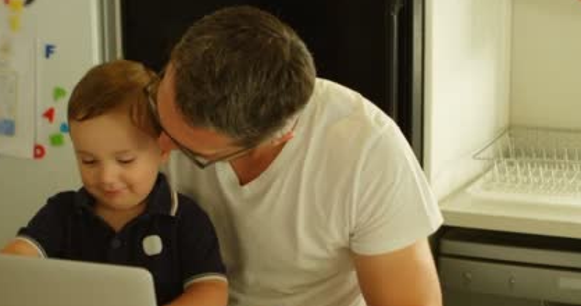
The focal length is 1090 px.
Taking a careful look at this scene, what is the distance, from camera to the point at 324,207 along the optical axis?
4.91 ft

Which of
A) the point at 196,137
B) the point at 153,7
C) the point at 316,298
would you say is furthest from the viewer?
the point at 153,7

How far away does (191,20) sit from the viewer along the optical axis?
84.0 inches

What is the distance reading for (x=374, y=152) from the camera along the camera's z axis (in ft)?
4.89

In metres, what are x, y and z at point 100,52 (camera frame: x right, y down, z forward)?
(-0.22, -0.12, 1.28)

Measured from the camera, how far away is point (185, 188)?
1548mm

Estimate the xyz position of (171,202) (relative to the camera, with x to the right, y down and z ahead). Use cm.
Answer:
(-15, 6, 140)

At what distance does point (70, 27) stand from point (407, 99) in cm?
101

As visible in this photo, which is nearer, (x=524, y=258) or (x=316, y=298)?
(x=316, y=298)

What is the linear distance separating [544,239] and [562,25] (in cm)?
60

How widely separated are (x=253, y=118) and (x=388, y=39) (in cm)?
72

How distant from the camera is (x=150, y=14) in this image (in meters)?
2.08

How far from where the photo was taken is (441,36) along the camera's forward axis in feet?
6.81

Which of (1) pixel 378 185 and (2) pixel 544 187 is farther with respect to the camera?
(2) pixel 544 187

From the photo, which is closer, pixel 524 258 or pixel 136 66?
pixel 136 66

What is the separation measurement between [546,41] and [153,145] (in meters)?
1.44

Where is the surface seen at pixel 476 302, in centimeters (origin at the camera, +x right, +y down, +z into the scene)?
(37, 30, 216)

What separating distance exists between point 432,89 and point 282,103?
0.81m

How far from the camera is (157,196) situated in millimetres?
1377

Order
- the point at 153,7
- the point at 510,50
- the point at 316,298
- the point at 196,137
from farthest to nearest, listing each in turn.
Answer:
the point at 510,50, the point at 153,7, the point at 316,298, the point at 196,137

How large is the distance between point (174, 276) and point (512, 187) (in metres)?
1.03

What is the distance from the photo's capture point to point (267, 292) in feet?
5.13

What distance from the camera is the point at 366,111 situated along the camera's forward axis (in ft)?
5.02
